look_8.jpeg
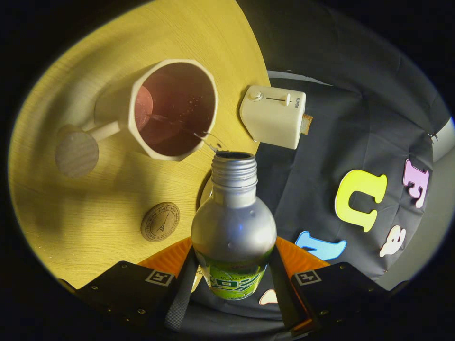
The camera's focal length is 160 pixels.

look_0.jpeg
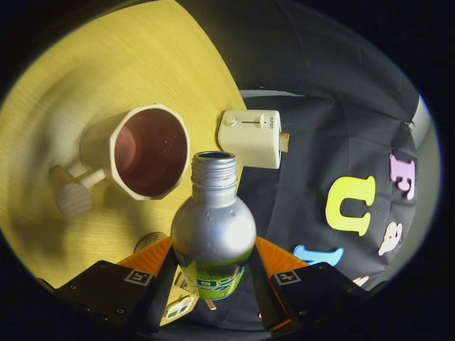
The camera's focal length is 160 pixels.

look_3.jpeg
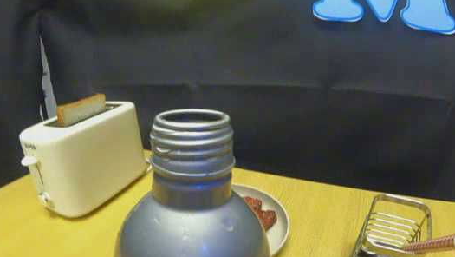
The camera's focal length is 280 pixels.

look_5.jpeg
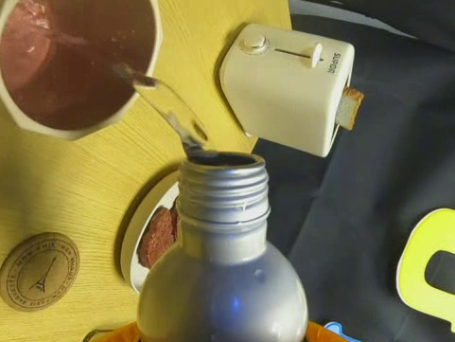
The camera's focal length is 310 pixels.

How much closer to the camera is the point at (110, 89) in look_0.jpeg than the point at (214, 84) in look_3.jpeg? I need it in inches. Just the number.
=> 20.3
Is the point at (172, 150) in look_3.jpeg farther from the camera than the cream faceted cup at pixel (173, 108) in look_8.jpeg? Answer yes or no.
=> no
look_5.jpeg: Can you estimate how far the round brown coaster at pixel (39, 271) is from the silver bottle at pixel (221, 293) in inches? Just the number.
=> 8.7
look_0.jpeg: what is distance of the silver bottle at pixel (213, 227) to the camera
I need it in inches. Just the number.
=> 3.4
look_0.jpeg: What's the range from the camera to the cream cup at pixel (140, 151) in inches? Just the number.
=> 6.6
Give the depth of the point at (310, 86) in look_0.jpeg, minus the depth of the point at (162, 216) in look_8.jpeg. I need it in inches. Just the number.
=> 16.2
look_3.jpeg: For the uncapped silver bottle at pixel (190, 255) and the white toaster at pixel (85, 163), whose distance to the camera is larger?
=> white toaster
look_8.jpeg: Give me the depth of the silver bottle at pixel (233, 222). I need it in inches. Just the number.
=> 3.5
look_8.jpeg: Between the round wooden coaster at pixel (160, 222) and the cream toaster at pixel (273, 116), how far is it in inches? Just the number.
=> 13.7
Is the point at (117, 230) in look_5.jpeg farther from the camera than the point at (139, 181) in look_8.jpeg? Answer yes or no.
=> yes
